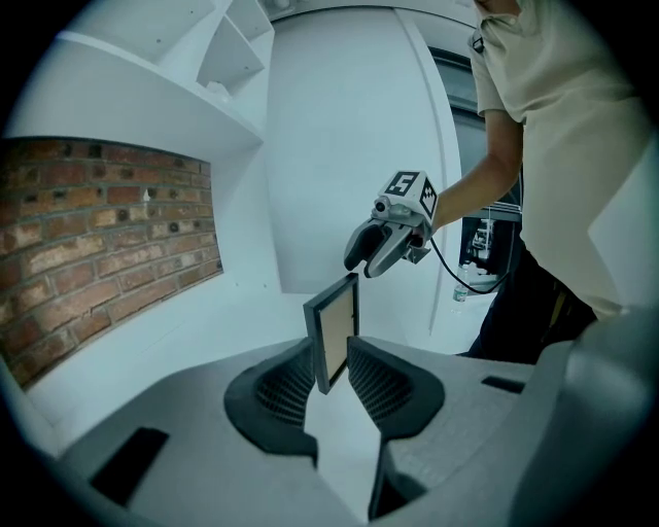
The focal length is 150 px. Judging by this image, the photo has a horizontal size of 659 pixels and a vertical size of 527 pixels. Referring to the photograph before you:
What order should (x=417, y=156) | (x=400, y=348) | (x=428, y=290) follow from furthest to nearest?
1. (x=428, y=290)
2. (x=417, y=156)
3. (x=400, y=348)

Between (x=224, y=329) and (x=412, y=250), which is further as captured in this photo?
(x=224, y=329)

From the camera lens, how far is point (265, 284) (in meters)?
0.516

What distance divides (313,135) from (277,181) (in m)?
0.301

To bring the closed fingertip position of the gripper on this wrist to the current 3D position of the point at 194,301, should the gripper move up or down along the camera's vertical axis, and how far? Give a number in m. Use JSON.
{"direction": "down", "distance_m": 0.069}

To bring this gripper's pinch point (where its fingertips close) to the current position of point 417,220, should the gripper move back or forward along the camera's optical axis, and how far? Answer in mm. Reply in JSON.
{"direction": "forward", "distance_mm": 101}

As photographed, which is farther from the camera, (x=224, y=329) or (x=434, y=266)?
(x=434, y=266)

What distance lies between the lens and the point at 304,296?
505mm

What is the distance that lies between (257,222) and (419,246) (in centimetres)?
45.7

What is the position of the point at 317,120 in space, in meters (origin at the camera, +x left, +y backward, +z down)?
(0.074, -0.626, -0.718)

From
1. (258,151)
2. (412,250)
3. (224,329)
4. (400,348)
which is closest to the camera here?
(400,348)

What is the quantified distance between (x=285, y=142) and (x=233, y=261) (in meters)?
0.654

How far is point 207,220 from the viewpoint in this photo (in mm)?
524

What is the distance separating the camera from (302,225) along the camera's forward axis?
77.0 cm

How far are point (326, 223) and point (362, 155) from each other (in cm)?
37.5

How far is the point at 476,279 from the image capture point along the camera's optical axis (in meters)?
1.167

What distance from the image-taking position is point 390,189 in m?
0.241

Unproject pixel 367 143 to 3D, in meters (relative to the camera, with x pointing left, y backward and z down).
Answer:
(-0.166, -0.628, -0.569)

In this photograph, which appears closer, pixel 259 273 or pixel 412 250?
pixel 412 250

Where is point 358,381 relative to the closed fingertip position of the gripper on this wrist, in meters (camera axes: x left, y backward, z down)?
(-0.011, 0.015, 0.033)

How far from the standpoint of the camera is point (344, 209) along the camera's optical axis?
0.722 m

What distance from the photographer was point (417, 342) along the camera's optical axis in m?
0.798

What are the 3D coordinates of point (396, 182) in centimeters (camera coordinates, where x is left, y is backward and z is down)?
(-10.9, -23.5, -13.5)

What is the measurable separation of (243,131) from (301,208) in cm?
45.4

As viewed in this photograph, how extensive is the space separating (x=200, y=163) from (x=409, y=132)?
944 mm

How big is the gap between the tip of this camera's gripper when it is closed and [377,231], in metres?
0.197

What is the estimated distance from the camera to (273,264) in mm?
495
